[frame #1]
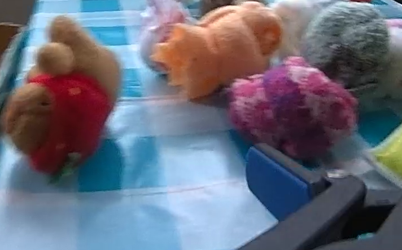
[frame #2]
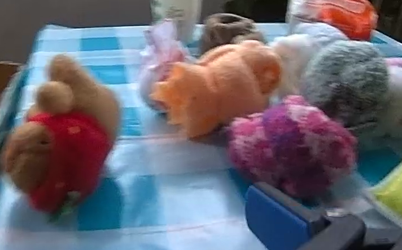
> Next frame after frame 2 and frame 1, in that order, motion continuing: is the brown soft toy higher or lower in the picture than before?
higher
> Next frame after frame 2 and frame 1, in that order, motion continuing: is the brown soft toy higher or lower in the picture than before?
higher
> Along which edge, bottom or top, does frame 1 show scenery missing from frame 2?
bottom
